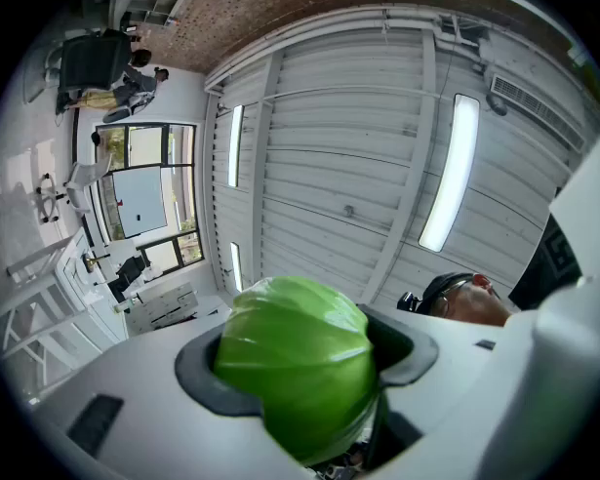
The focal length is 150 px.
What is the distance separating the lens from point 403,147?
3.502 ft

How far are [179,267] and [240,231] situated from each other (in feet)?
7.645

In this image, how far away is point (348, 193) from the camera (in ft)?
4.986

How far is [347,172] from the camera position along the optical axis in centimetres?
144.6

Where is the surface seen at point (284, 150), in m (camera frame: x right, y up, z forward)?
(-0.216, 1.195, 1.788)

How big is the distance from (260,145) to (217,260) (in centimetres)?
346.6

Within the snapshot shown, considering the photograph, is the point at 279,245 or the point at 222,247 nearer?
the point at 279,245

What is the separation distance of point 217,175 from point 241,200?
1.103m

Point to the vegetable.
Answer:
(296,371)

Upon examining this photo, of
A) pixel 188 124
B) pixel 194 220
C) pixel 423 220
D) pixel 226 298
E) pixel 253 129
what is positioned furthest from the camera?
pixel 226 298

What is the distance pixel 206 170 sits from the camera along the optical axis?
2879 mm

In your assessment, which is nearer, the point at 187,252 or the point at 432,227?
the point at 432,227

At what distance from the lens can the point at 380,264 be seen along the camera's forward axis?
59.41 inches

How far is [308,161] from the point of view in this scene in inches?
65.07

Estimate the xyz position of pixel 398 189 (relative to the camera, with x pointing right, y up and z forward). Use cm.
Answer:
(95.5, 48.9, 122.4)

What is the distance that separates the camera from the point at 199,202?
3.158 metres

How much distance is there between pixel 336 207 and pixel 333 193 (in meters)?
0.161

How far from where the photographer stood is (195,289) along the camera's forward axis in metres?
3.727
